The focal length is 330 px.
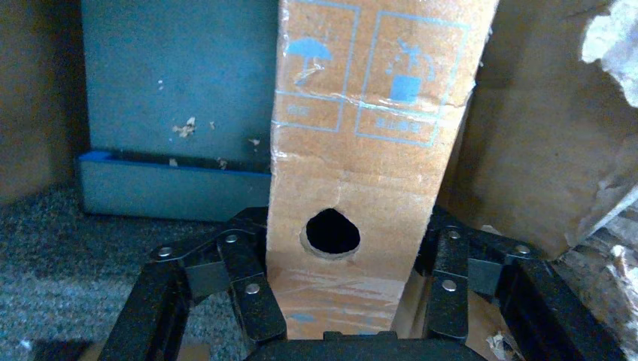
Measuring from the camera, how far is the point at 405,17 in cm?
8.4
